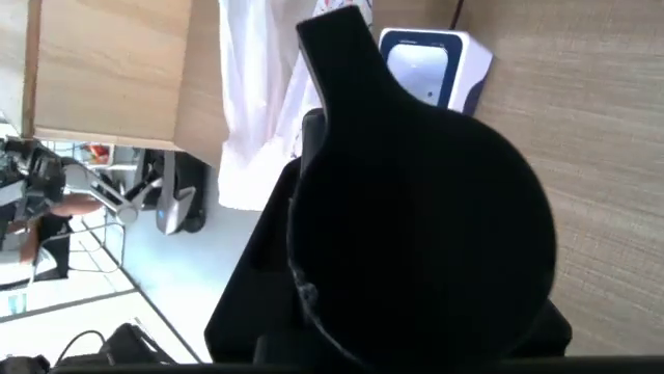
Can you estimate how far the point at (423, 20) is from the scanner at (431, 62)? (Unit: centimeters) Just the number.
9.8
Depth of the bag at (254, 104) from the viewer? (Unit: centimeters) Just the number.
47.1
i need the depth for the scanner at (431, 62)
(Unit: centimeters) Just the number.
30.2
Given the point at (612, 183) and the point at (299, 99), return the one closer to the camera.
point at (612, 183)
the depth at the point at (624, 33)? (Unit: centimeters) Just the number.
25.8
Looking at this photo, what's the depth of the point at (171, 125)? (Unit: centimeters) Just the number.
74.3
